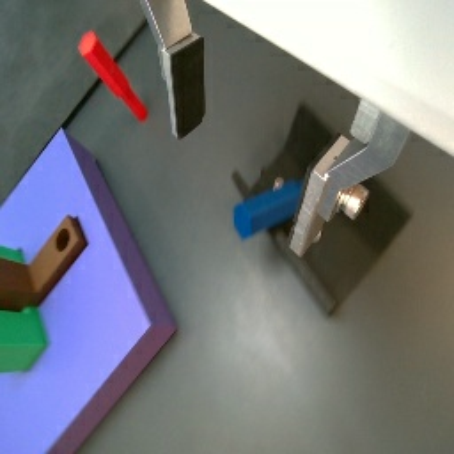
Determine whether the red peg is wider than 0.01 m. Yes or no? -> Yes
